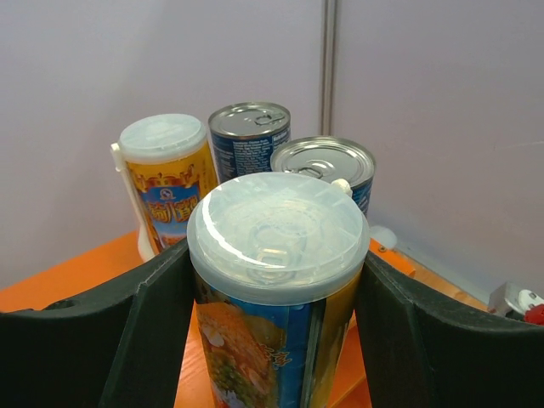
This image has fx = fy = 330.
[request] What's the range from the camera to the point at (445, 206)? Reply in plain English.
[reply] It's about 72.7 centimetres away.
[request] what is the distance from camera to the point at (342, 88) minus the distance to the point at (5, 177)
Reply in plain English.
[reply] 31.2 centimetres more distance.
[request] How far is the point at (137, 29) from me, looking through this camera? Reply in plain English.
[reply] Somewhere near 52.5 centimetres.
